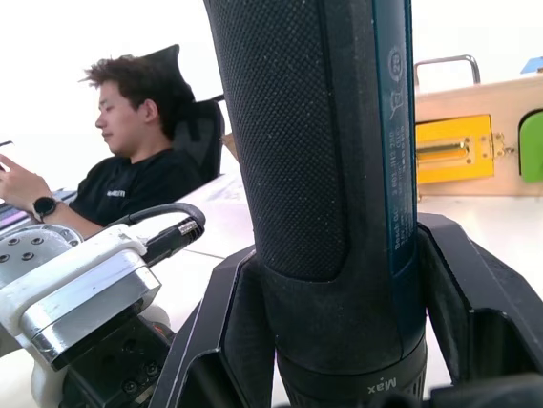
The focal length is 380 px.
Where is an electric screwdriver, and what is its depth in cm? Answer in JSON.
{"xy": [317, 68], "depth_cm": 5.6}
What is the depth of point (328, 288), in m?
0.070
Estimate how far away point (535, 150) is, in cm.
34.2
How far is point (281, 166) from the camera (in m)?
0.064
